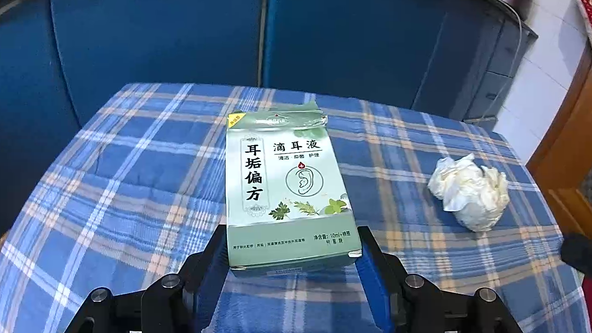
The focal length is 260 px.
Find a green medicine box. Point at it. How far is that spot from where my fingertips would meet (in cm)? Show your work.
Where the fingertips would meet: at (295, 230), depth ~ 13.1 cm
Green medicine box: at (290, 220), depth ~ 10.8 cm
Ahead = object depth - fingertip depth = 10.8 - 13.1 = -2.3 cm
Right of the fingertips ~ -0.2 cm
Down from the fingertips ~ -1.0 cm
Total distance = sqrt(ahead**2 + right**2 + down**2) = sqrt((-2.3)**2 + (-0.2)**2 + (-1.0)**2) = 2.5 cm
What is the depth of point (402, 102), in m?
0.677
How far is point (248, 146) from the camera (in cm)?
13.1
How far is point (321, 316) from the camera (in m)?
0.124
